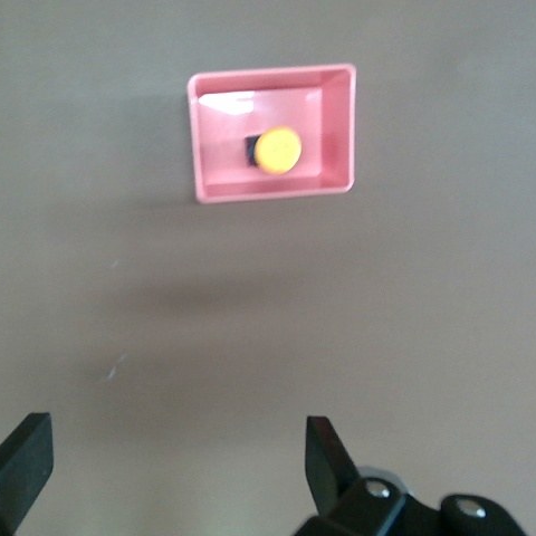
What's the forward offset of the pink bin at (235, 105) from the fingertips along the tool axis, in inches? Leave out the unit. 11.9
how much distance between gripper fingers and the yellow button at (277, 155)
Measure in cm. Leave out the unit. 28.0
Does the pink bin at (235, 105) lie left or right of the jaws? right
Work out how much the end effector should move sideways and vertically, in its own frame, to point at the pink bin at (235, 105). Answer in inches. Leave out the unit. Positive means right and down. [1.5, -7.7]
